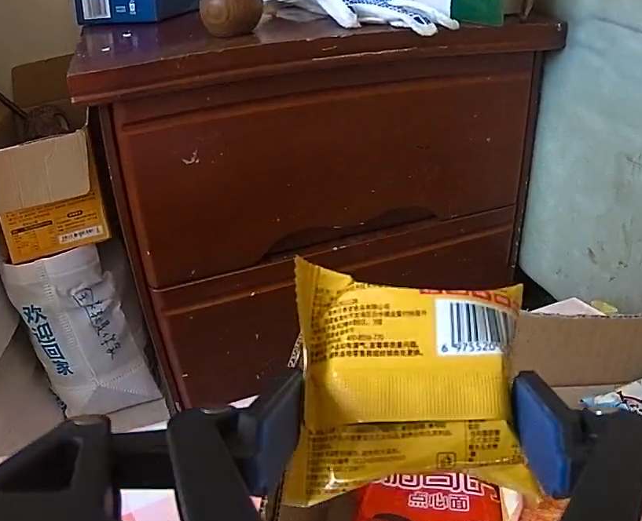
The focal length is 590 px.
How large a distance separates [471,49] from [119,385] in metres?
0.588

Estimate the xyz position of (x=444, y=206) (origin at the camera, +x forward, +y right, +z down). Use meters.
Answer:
(0.623, 0.133, -0.058)

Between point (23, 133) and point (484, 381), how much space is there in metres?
0.770

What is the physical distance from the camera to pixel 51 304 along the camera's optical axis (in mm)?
645

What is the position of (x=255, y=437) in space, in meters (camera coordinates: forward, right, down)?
(0.103, -0.012, 0.032)

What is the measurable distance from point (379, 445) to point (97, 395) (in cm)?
68.2

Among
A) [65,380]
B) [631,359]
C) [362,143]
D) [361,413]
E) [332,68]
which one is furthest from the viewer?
[65,380]

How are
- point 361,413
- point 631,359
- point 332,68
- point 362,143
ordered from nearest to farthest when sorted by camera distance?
point 361,413, point 631,359, point 332,68, point 362,143

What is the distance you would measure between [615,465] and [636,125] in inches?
19.68

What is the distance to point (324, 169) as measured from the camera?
546 millimetres

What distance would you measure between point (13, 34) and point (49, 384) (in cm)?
49.3

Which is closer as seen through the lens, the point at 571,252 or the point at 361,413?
the point at 361,413

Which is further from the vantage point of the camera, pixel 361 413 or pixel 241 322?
pixel 241 322

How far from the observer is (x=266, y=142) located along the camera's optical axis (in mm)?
511

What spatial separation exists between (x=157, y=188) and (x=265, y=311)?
17.7 centimetres

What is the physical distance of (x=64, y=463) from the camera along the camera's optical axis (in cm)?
8.5

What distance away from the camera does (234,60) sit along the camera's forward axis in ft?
1.471

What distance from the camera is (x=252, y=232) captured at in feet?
1.818

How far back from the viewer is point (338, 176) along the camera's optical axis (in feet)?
1.819

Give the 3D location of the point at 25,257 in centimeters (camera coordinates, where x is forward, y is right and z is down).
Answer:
(61.3, -34.2, -0.1)

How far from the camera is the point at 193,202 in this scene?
517 millimetres

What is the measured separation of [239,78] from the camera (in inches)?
17.96

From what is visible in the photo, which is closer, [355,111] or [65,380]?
[355,111]
